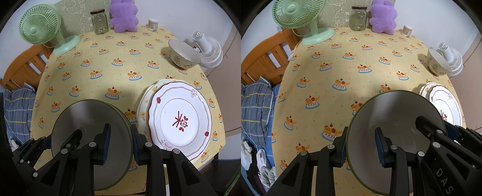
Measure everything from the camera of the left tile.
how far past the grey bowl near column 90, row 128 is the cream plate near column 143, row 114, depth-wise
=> 2.4 centimeters
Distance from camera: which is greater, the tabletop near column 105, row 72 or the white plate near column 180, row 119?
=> the tabletop
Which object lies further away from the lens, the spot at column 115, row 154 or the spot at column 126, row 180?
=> the spot at column 126, row 180
